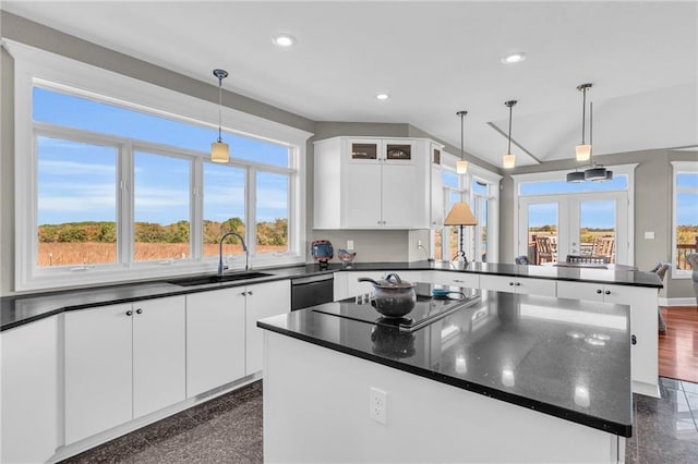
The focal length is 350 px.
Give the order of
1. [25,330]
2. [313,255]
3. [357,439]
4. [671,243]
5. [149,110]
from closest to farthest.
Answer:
[357,439] → [25,330] → [149,110] → [313,255] → [671,243]

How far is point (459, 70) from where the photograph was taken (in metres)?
2.99

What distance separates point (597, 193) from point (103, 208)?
7.81 m

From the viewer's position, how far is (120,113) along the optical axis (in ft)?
9.00

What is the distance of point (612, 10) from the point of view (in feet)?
6.98

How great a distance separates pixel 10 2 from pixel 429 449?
324 centimetres

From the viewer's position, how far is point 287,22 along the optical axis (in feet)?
7.45

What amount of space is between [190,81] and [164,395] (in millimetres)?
2563

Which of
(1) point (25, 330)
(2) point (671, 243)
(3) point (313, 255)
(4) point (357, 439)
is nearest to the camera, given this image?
(4) point (357, 439)

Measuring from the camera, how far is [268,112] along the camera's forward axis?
12.5 feet

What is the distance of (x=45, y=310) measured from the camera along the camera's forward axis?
1850 mm

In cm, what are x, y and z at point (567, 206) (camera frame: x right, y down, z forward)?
(439, -51, 703)

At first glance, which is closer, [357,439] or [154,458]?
[357,439]

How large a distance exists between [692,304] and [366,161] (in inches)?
251

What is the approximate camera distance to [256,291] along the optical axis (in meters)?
2.96

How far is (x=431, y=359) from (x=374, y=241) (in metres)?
3.40

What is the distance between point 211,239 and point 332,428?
7.96ft

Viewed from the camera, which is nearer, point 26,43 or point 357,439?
point 357,439

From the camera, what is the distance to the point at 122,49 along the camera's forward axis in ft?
8.60

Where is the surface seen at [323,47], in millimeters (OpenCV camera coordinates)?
(-189, -1364, 2582)

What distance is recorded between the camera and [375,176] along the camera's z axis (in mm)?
4258

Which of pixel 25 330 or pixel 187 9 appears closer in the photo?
pixel 25 330

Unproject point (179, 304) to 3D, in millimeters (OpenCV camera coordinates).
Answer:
(-1187, 508, 2449)
